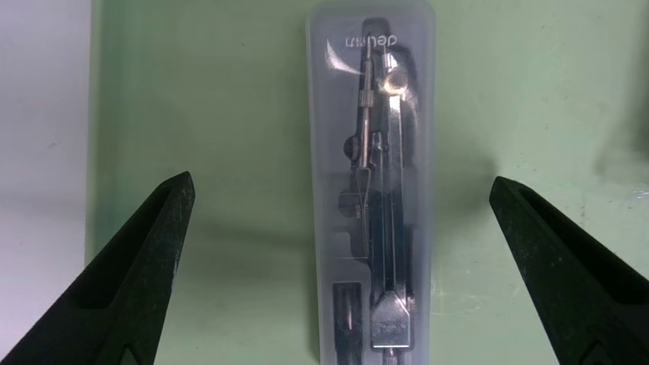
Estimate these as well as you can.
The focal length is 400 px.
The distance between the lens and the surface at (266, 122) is 12.9 cm.
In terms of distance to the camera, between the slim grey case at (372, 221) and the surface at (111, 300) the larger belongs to the slim grey case at (372, 221).
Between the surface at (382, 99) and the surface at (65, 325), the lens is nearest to the surface at (65, 325).
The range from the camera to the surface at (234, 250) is 13.6 cm.
